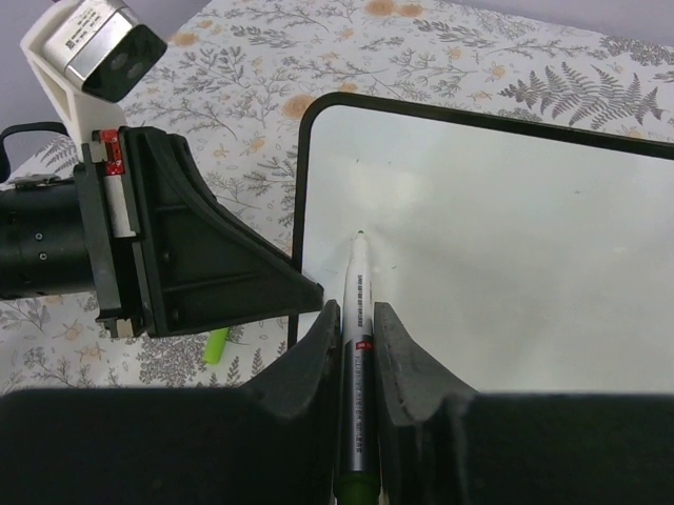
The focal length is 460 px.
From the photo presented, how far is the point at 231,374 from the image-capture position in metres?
0.35

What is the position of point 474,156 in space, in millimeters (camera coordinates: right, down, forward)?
(58, -40, 189)

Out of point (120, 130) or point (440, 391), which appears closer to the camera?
point (440, 391)

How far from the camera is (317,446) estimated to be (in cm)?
6.7

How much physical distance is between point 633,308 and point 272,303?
0.17m

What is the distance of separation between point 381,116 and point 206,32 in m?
0.51

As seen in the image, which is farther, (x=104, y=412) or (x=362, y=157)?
(x=362, y=157)

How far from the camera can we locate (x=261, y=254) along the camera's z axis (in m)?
0.24

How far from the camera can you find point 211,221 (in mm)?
227

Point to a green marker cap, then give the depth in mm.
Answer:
(215, 346), 358 mm

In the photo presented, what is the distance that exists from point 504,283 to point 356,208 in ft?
0.26

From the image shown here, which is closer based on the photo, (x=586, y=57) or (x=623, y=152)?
(x=623, y=152)

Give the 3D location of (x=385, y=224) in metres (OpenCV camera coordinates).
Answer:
(0.024, -0.013, 0.218)

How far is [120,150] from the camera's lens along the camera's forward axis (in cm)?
21.4

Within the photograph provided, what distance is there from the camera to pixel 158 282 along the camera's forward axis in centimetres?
22.1

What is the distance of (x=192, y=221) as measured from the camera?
0.23m

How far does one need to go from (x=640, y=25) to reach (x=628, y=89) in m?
0.10

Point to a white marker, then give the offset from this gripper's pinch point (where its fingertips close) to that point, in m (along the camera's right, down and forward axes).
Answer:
(360, 277), offset (0.001, -0.011, 0.018)

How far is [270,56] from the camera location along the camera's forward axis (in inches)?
22.09
